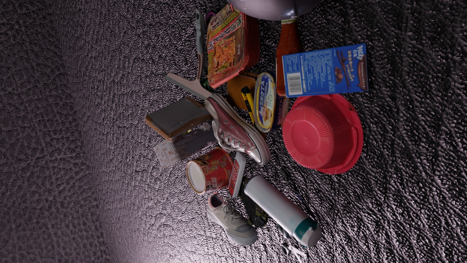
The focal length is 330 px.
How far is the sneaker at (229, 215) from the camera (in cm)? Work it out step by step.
Edge pixels: (208, 197), (252, 244)
Actual size across the line of sight: about 19.8 cm
Size in the image = sqrt((252 - 208)^2 + (244 - 197)^2) = 64 px
Distance = focal length * actual size / size in the image = 330 * 19.8 / 64 = 102.1 cm
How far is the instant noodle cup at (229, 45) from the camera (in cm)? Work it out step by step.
Edge pixels: (229, 3), (230, 79)
Actual size across the line of sight: about 18.4 cm
Size in the image = sqrt((230 - 229)^2 + (79 - 3)^2) = 76 px
Distance = focal length * actual size / size in the image = 330 * 18.4 / 76 = 79.9 cm
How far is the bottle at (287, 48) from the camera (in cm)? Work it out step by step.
Edge pixels: (295, 18), (281, 96)
Actual size across the line of sight: about 16.7 cm
Size in the image = sqrt((295 - 281)^2 + (96 - 18)^2) = 79 px
Distance = focal length * actual size / size in the image = 330 * 16.7 / 79 = 69.8 cm
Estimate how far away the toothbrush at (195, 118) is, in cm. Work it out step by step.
Edge pixels: (183, 99), (183, 134)
Actual size across the line of sight: about 11.7 cm
Size in the image = 134 - 99 = 35 px
Distance = focal length * actual size / size in the image = 330 * 11.7 / 35 = 110.3 cm
